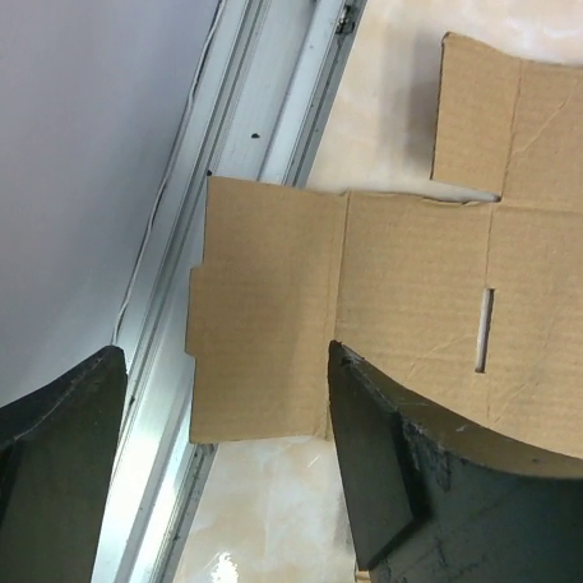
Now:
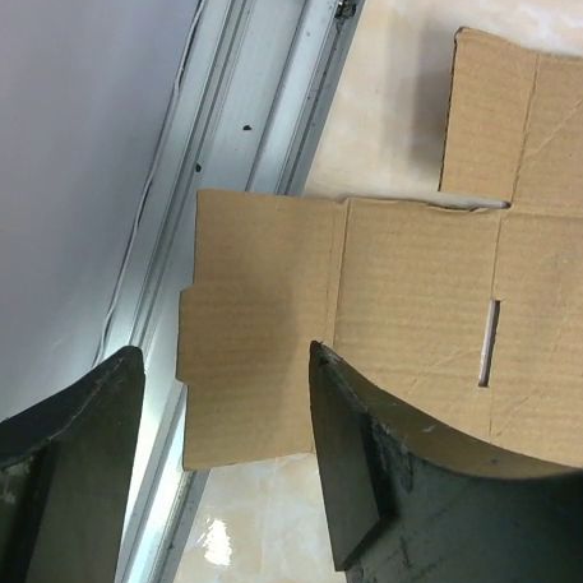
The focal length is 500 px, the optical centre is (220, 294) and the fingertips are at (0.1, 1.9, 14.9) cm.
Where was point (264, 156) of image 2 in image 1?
[271, 159]
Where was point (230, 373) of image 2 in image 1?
[235, 350]
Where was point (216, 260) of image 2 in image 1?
[224, 242]
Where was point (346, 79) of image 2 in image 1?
[345, 84]
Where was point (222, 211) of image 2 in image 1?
[231, 196]
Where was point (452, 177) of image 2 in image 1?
[443, 167]
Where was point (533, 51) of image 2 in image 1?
[517, 58]
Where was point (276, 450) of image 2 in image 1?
[279, 430]
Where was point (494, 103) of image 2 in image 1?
[481, 103]
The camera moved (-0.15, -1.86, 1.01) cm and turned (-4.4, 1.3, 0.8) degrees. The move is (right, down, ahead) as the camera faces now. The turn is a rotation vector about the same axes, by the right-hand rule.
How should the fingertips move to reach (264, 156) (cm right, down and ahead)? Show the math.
Same point in image 1: (271, 159)
Lens distortion: small
Corrected for the turn = (271, 159) rotated by (4.4, -1.3, -0.8) degrees = (258, 117)
Disparity in y = 117 − 156 = -39 px
Pixels from centre = 117 − 294 = -177 px
Depth = (focal length × move down − pixels from centre × move ahead) / disparity = (500 × (-1.86) − (-177) × 1.01) / (-39) = (-930 − (-178.77)) / (-39) = -751.23 / (-39) = 19.3 cm
Right of the camera = (x − centre x) × depth / focal length = (264 − 220) × 19.3 / 500 = 1.7 cm
Down from the camera = (y − centre y) × depth / focal length = (156 − 294) × 19.3 / 500 = -5.3 cm
From the fingertips = (right, down, depth) − fingertips = (1.7, -5.3, 19.3) − (0.1, 1.9, 14.9) = (1.6, -7.2, 4.4) cm
Between the fingers? no
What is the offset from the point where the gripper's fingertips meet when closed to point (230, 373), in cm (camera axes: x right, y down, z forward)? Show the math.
Same point in image 1: (235, 350)
Lens distortion: small
Corrected for the turn = (235, 350) rotated by (4.4, -1.3, -0.8) degrees = (224, 311)
Disparity in y = 311 − 373 = -62 px
Pixels from centre = 311 − 294 = 17 px
Depth = (focal length × move down − pixels from centre × move ahead) / disparity = (500 × (-1.86) − 17 × 1.01) / (-62) = (-930 − 17.17) / (-62) = -947.17 / (-62) = 15.3 cm
Right of the camera = (x − centre x) × depth / focal length = (230 − 220) × 15.3 / 500 = 0.3 cm
Down from the camera = (y − centre y) × depth / focal length = (373 − 294) × 15.3 / 500 = 2.4 cm
From the fingertips = (right, down, depth) − fingertips = (0.3, 2.4, 15.3) − (0.1, 1.9, 14.9) = (0.2, 0.5, 0.4) cm
Between the fingers? yes
